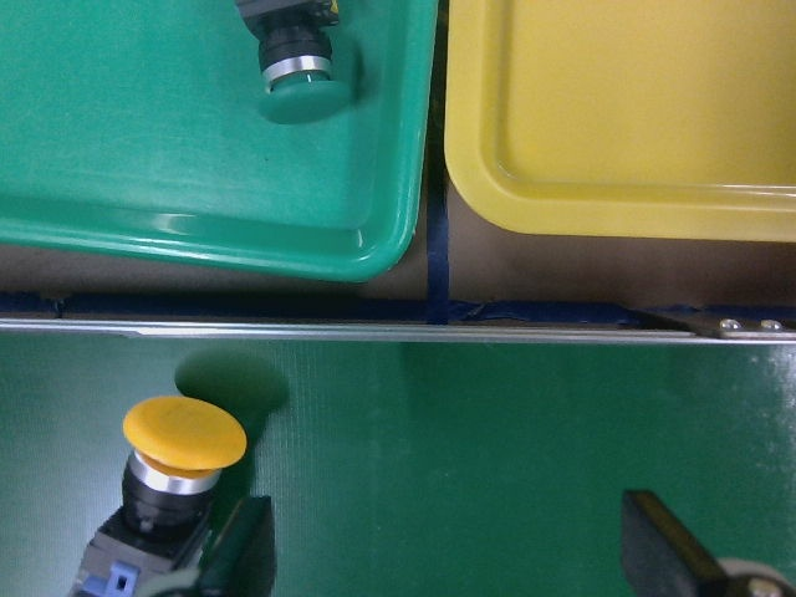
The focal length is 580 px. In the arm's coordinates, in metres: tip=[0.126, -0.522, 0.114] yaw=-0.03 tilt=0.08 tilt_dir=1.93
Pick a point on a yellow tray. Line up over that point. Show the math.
Yellow tray: pixel (628, 117)
Spot straight below the gripper: (438, 455)
Gap right in the image: about 0.088 m
Gap up in the image: about 0.133 m
Image right, in the arm's axes = (cos(yaw), sin(yaw)) = (cos(-0.03), sin(-0.03)) = (1.000, -0.030)
Image up, in the arm's axes = (-sin(yaw), cos(yaw)) = (0.030, 1.000)
Move = gap right * image right + gap up * image up = 0.088 * (1.000, -0.030) + 0.133 * (0.030, 1.000) = (0.092, 0.130) m
New position = tip + move = (0.126, -0.522) + (0.092, 0.130) = (0.218, -0.392) m
Length of the move = sqrt(0.092^2 + 0.130^2) = 0.159 m
Already lined up (within 0.02 m)? 0.159 >= 0.02, so no
